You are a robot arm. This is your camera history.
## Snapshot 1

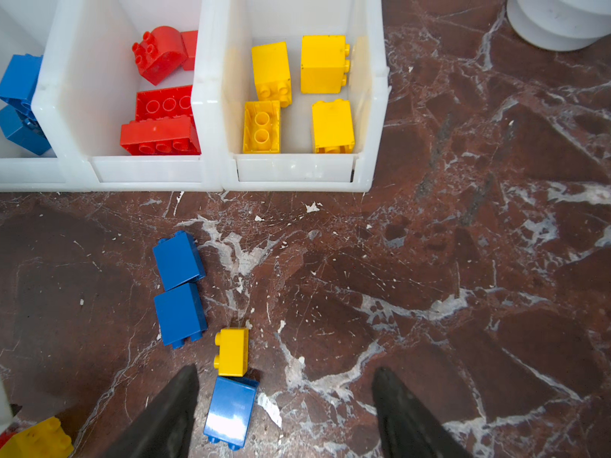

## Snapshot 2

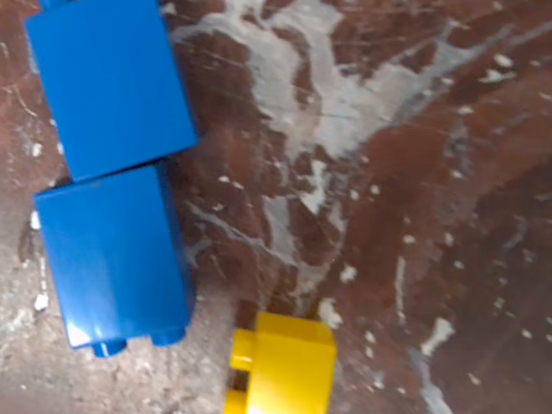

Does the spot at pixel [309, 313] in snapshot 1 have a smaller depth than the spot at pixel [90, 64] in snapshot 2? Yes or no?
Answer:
No
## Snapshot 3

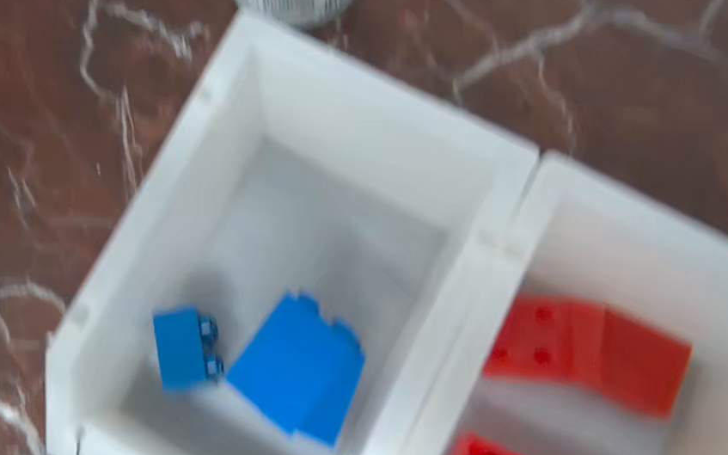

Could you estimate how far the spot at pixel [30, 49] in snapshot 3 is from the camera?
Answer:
30 cm
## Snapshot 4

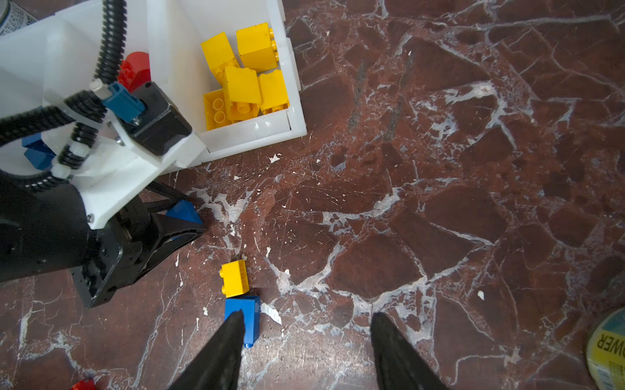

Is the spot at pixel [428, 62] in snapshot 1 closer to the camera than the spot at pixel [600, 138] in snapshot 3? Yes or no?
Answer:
Yes
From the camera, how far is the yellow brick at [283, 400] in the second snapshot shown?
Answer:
14 cm
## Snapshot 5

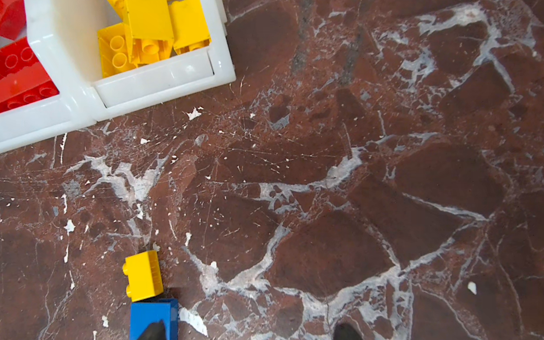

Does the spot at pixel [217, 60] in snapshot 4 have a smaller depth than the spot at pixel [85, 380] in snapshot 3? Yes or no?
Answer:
No
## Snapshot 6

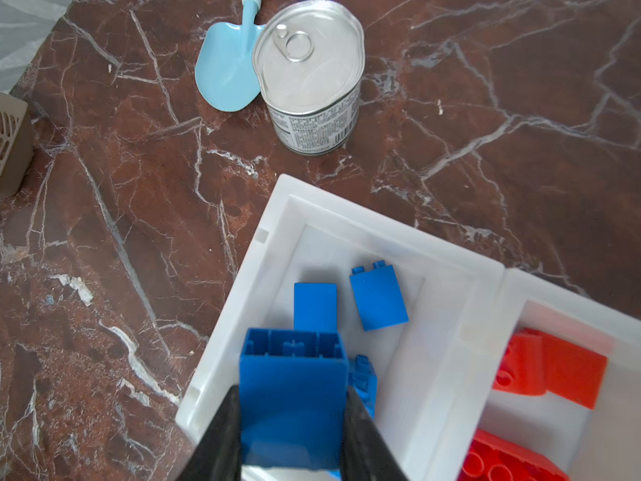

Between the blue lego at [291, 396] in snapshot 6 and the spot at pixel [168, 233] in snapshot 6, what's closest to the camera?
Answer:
The blue lego at [291, 396] in snapshot 6
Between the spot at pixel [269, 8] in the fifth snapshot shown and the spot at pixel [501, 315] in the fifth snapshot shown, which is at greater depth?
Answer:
The spot at pixel [269, 8] in the fifth snapshot shown
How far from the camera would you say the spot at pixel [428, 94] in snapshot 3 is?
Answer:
31 cm
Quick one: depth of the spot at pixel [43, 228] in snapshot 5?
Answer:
25 cm
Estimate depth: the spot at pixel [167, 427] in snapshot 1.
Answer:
7 cm
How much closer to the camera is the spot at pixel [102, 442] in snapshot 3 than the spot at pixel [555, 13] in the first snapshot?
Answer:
3 cm
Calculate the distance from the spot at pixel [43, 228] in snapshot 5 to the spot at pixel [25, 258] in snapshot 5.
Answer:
3 cm
